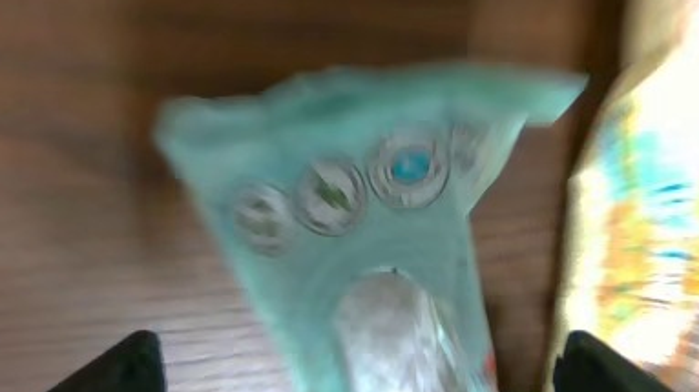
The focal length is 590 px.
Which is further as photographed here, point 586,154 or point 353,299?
point 586,154

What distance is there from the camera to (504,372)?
13.9 centimetres

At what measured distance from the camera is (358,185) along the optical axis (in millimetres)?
109

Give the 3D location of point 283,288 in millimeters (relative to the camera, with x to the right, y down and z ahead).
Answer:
(-12, 17, 111)

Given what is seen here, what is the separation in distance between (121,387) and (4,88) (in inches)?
2.61

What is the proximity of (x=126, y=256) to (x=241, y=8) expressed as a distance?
5.5 cm

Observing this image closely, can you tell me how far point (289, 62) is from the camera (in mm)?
120

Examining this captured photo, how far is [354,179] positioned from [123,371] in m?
0.049

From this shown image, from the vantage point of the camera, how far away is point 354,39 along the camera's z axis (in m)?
0.121

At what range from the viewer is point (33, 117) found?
0.114 m

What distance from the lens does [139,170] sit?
0.119m

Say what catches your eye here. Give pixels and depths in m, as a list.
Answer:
- smaller teal packet (380, 248): 0.110 m

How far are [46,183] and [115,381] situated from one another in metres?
0.054

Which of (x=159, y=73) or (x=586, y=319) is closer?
(x=159, y=73)

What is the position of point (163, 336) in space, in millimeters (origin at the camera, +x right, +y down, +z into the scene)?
(-39, 29, 125)

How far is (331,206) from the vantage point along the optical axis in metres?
0.109

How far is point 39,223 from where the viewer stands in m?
0.117
